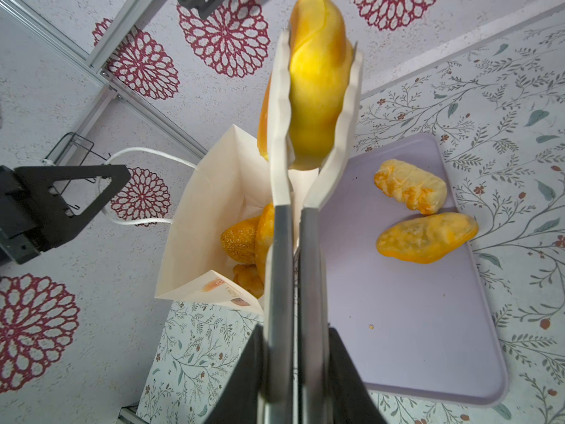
**Question:** Please give distance of the smooth yellow-orange toy loaf at column 317, row 92 from the spot at column 515, row 242. Answer in cm.
**Answer:** 35.2 centimeters

**Question:** depth from camera for the lilac tray at column 417, row 330
Answer in cm.
**Answer:** 31.2 centimeters

**Question:** What is the true 3D distance from the spot at column 223, row 349 to the lilac tray at column 417, row 330 in cm?
**Answer:** 38.2 centimeters

**Question:** Estimate how far from the lens the smooth yellow-orange toy loaf at column 317, row 92 is. Answer in cm.
**Answer:** 9.9 centimeters

**Question:** Who's farther from the camera here, the spot at column 113, row 298 or the spot at column 223, row 349?
**Answer:** the spot at column 113, row 298

**Question:** Which of the spot at column 515, row 242 and the spot at column 435, row 57 is at the front, depth-wise?
**Answer:** the spot at column 515, row 242

